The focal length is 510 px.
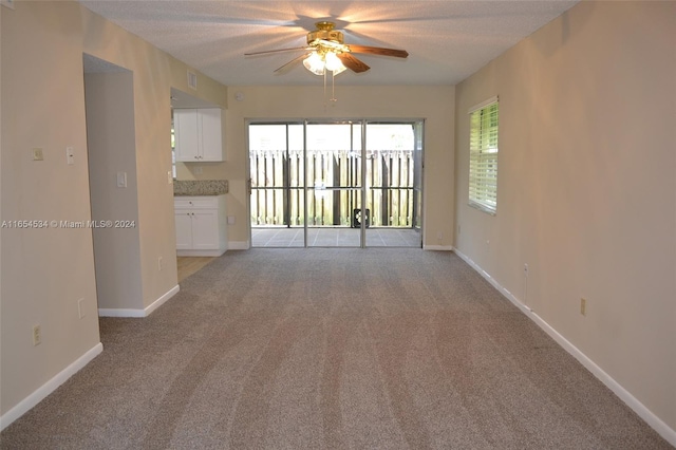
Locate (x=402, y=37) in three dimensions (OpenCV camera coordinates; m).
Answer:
(0.57, -1.65, 4.46)

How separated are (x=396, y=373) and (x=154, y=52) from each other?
3.56 metres

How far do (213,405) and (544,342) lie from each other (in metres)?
2.43

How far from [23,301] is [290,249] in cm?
507

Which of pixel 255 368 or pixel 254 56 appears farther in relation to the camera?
pixel 254 56

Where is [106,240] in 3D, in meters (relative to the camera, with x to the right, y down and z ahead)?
(-2.02, 0.13, 4.43)

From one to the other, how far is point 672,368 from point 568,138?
5.73 feet

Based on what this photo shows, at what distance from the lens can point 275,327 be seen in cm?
414

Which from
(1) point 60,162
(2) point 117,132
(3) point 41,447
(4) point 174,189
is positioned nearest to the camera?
(3) point 41,447

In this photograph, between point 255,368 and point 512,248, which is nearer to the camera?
point 255,368

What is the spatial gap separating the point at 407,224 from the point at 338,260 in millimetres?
1859

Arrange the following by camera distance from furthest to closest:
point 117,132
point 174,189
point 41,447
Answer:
point 174,189 > point 117,132 > point 41,447

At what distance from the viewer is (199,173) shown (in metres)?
7.67

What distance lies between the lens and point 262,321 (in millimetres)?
4312

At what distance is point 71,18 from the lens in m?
3.26

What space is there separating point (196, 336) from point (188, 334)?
10 centimetres

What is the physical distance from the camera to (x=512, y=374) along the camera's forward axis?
127 inches

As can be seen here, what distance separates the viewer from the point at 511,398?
2898 millimetres

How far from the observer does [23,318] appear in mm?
2775

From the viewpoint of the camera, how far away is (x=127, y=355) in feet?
11.8

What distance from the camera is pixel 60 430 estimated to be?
2.58 metres

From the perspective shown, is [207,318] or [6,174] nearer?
[6,174]

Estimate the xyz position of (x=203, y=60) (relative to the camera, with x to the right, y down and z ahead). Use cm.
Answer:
(-144, -176, 543)
